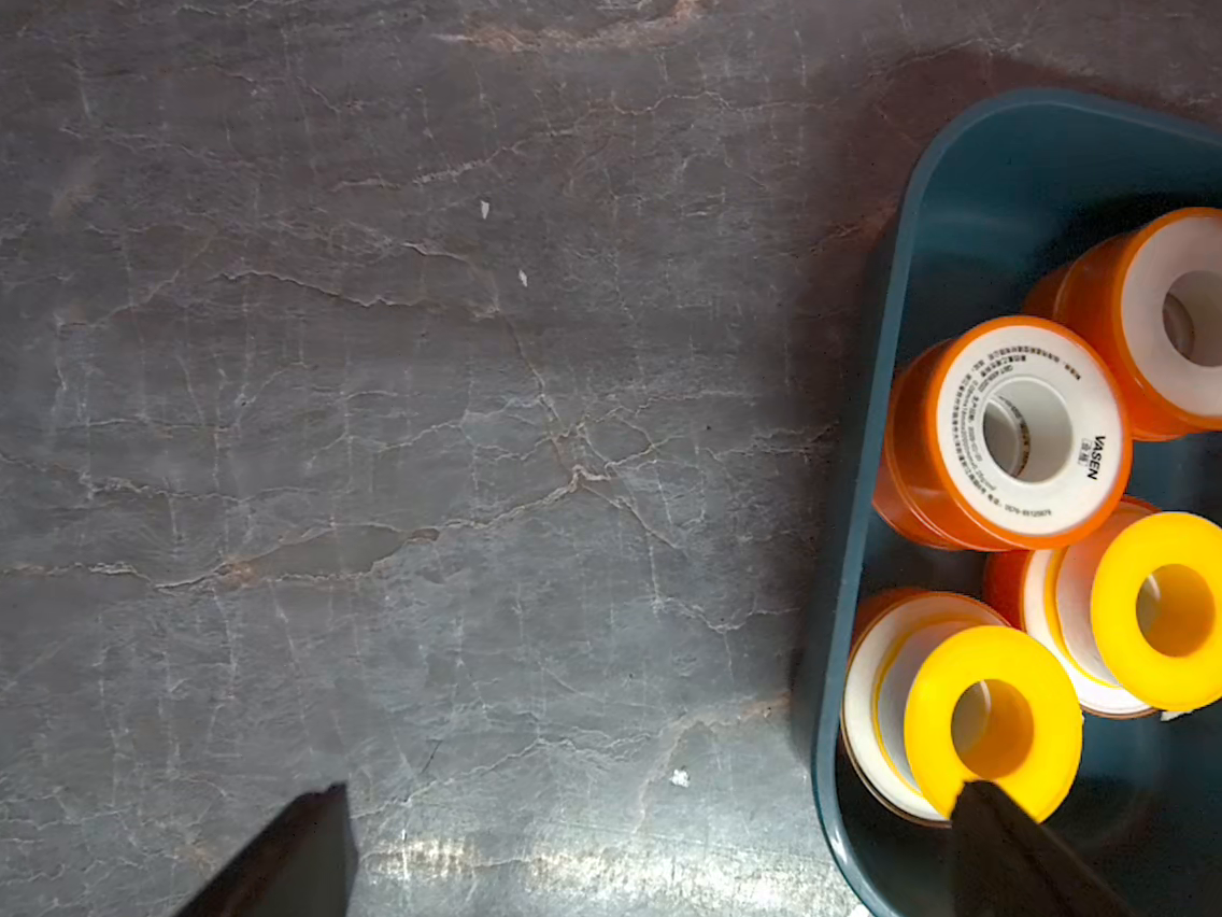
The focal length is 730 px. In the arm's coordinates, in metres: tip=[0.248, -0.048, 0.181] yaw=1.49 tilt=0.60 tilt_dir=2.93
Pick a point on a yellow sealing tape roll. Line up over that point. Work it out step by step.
Yellow sealing tape roll: pixel (1023, 750)
Spot straight below the gripper: (607, 620)
Offset right in the image ≈ 0.128 m
Offset up in the image ≈ -0.033 m
Image right, in the arm's axes = (cos(yaw), sin(yaw)) = (cos(1.49), sin(1.49)) = (0.081, 0.997)
Image up, in the arm's axes = (-sin(yaw), cos(yaw)) = (-0.997, 0.081)
Move = offset right × image right + offset up × image up = 0.128 × (0.081, 0.997) + (-0.033) × (-0.997, 0.081) = (0.043, 0.125) m
Goal = tip + move = (0.248, -0.048) + (0.043, 0.125) = (0.291, 0.077) m
Distance to move = √(0.043² + 0.125²) = 0.132 m
Lined up before the move (within 0.02 m)? 0.132 ≥ 0.02, so no
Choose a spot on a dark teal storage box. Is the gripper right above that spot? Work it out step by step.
Dark teal storage box: pixel (1209, 813)
Spot straight below the gripper: (607, 620)
Offset right in the image ≈ 0.207 m
Offset up in the image ≈ -0.061 m
Image right, in the arm's axes = (cos(yaw), sin(yaw)) = (cos(1.49), sin(1.49)) = (0.081, 0.997)
Image up, in the arm's axes = (-sin(yaw), cos(yaw)) = (-0.997, 0.081)
Move = offset right × image right + offset up × image up = 0.207 × (0.081, 0.997) + (-0.061) × (-0.997, 0.081) = (0.078, 0.201) m
Goal = tip + move = (0.248, -0.048) + (0.078, 0.201) = (0.326, 0.153) m
Distance to move = √(0.078² + 0.201²) = 0.216 m
Lined up (within 0.02 m)? 0.216 ≥ 0.02, so no
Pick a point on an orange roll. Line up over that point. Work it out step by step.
Orange roll: pixel (1181, 297)
Spot straight below the gripper: (607, 620)
Offset right in the image ≈ 0.199 m
Offset up in the image ≈ 0.105 m
Image right, in the arm's axes = (cos(yaw), sin(yaw)) = (cos(1.49), sin(1.49)) = (0.081, 0.997)
Image up, in the arm's axes = (-sin(yaw), cos(yaw)) = (-0.997, 0.081)
Move = offset right × image right + offset up × image up = 0.199 × (0.081, 0.997) + 0.105 × (-0.997, 0.081) = (-0.089, 0.207) m
Goal = tip + move = (0.248, -0.048) + (-0.089, 0.207) = (0.159, 0.159) m
Distance to move = √((-0.089)² + 0.207²) = 0.225 m
Lined up before the move (within 0.02 m)? 0.225 ≥ 0.02, so no
